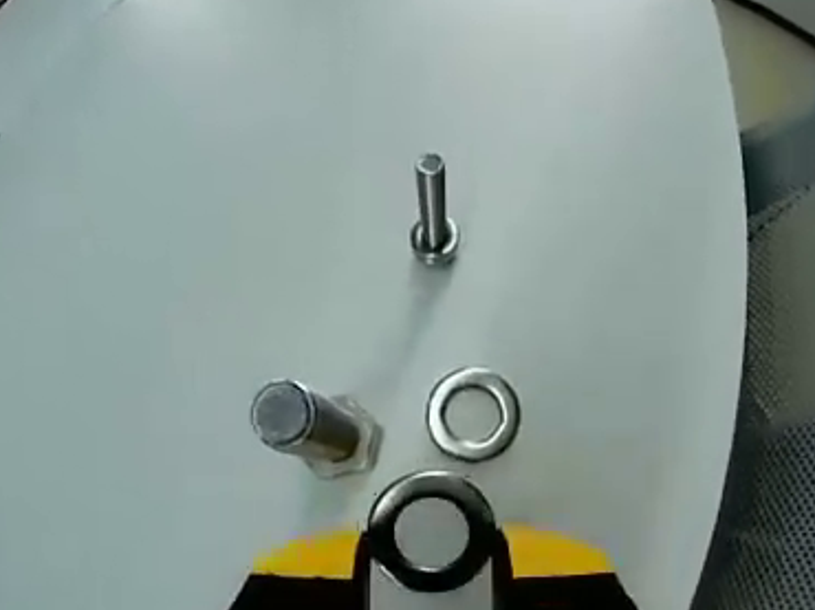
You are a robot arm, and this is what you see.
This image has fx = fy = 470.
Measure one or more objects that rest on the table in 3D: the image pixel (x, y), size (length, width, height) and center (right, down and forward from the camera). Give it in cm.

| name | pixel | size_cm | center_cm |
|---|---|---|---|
| large metal bolt | [331, 434] | [2.7, 2.4, 6.9] | [-2.6, 4.0, 14.6] |

